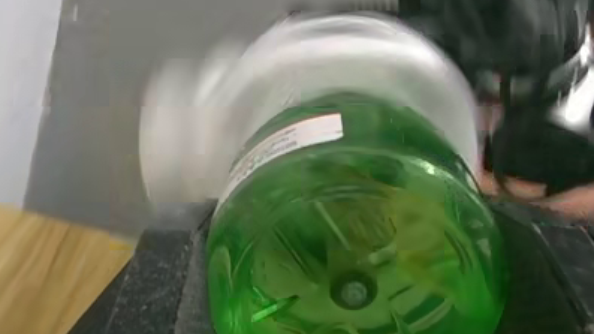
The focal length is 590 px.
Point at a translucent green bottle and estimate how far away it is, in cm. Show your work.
Location: (358, 268)
Edge pixels: (209, 261), (497, 235)
Size in pixels = sqrt((497 - 209)^2 + (261 - 235)^2) = 289 px
Real size: about 3.9 cm
Distance = focal length * real size / size in pixels = 590 * 3.9 / 289 = 8.0 cm
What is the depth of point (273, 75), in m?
0.12
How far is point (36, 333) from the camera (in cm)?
44.1
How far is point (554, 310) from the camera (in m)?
0.07
